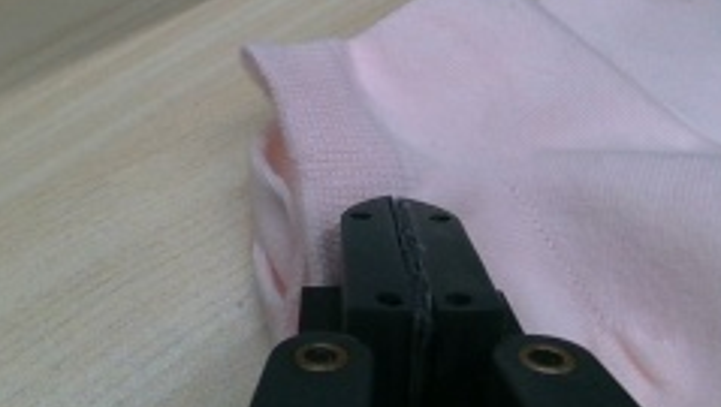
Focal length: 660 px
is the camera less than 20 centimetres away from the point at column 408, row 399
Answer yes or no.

yes

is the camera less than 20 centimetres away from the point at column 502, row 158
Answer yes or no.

yes

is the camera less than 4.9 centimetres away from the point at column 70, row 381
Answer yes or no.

no

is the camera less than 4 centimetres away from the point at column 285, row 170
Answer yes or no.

no

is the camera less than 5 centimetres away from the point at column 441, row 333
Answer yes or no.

no

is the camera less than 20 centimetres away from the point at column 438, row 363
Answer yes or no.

yes

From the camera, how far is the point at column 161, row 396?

around 10.7 centimetres

